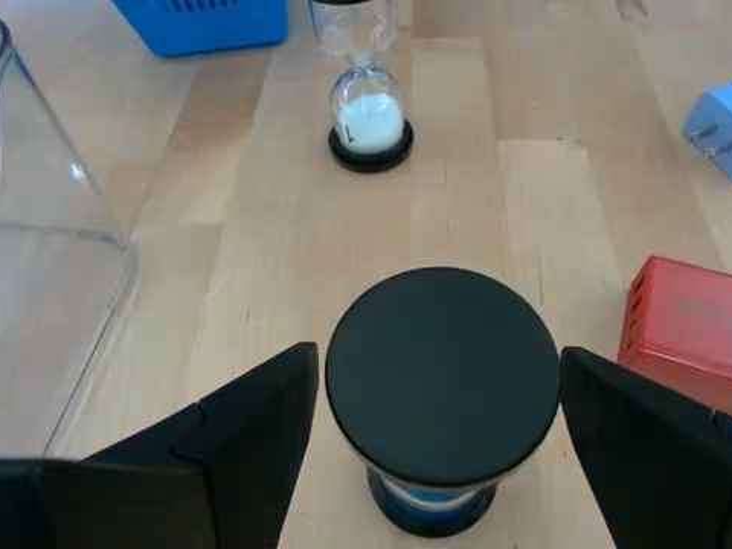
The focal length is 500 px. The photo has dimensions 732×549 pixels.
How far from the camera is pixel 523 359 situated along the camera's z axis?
103 millimetres

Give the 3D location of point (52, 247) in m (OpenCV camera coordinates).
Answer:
(-0.157, -0.013, 0.255)

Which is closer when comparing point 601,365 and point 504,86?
point 601,365

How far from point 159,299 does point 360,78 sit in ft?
0.464

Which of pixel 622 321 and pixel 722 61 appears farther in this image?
pixel 722 61

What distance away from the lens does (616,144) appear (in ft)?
0.847

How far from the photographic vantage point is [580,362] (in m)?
0.094

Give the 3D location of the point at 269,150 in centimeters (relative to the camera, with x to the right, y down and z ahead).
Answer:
(-5.4, -7.0, 28.1)

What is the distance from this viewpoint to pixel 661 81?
0.283 metres

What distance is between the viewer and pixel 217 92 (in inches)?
12.38

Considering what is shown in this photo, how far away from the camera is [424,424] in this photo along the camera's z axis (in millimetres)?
97

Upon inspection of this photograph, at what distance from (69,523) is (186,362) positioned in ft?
0.598

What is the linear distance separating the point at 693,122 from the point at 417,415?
0.246 metres

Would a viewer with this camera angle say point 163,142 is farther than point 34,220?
Yes

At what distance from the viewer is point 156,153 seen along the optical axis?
0.287 m

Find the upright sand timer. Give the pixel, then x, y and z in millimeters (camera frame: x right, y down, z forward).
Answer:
(443, 388), at (16, 23, 101)

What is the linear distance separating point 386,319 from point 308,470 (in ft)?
0.323

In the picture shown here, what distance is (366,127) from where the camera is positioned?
0.821 ft
